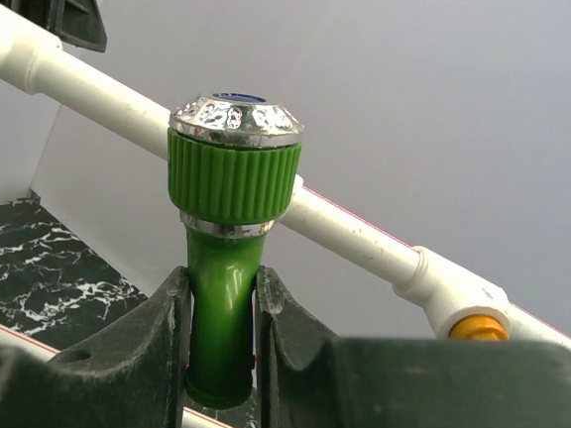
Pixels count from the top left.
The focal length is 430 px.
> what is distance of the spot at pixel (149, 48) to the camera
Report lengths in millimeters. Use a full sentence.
Relative to the camera, the spot at pixel (149, 48) sits at a depth of 718 millimeters.
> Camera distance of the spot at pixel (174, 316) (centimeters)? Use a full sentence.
The spot at pixel (174, 316) lies at roughly 9.8 centimeters from the camera.
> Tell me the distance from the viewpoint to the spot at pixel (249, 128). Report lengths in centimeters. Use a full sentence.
The estimated depth of the spot at pixel (249, 128) from the camera is 10.6 centimeters.
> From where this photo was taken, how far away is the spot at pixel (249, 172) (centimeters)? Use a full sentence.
Measured from the camera, the spot at pixel (249, 172) is 10.8 centimeters away.
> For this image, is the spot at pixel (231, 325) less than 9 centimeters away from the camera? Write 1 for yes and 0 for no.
0
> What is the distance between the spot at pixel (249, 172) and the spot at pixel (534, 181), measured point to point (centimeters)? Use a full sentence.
The spot at pixel (534, 181) lies at a distance from the spot at pixel (249, 172) of about 57.7 centimeters.
